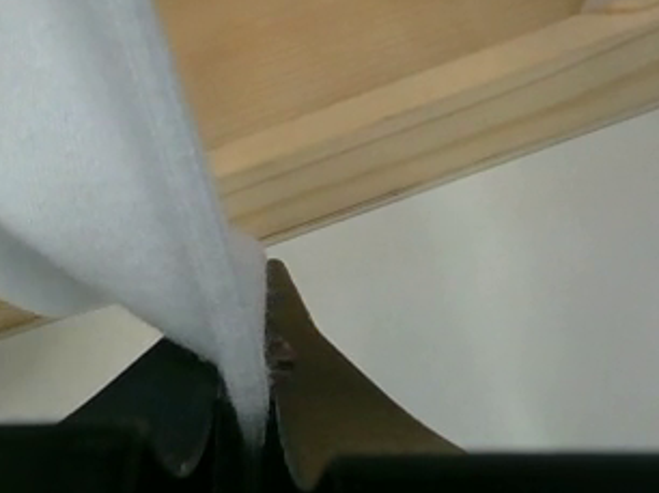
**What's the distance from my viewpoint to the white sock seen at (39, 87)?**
9.0 centimeters

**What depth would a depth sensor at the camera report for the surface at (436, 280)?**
33.2 centimeters

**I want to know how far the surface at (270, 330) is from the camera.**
10.9 centimeters

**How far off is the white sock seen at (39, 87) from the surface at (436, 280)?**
25.5 centimeters

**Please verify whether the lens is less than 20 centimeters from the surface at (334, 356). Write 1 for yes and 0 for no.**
1

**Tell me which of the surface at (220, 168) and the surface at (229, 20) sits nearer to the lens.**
The surface at (220, 168)

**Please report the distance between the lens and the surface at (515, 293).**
32.2 centimeters

